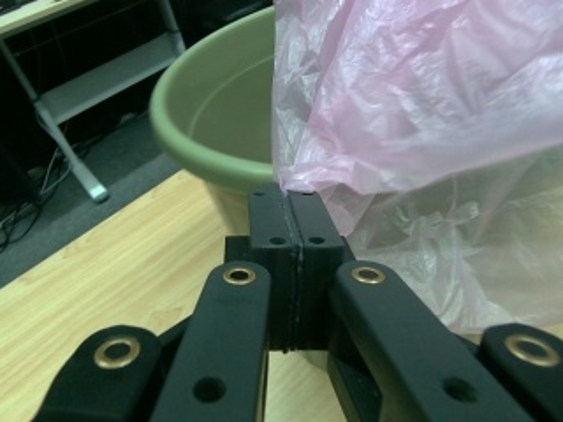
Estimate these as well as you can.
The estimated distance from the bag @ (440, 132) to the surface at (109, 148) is 202.6 cm.
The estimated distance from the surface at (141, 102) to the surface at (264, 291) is 227.7 cm.
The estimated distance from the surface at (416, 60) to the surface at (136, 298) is 31.3 cm.
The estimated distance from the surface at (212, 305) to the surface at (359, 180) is 6.0 cm.
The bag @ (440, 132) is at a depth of 11.7 cm.
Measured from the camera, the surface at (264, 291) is 7.0 cm away.
